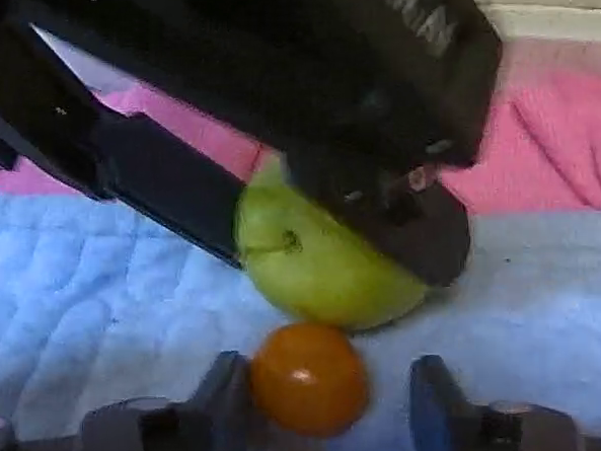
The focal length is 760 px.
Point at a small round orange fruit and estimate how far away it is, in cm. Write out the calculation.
Position in the image: (311, 379)
Edge pixels: (273, 331), (345, 431)
Apparent size = √((345 - 273)² + (431 - 331)²) = 123 px
True size ≈ 2.6 cm
Depth = focal length × true size / apparent size = 760 × 2.6 / 123 = 16.1 cm
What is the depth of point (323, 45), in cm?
7.8
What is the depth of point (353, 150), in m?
0.102
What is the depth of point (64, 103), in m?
0.153
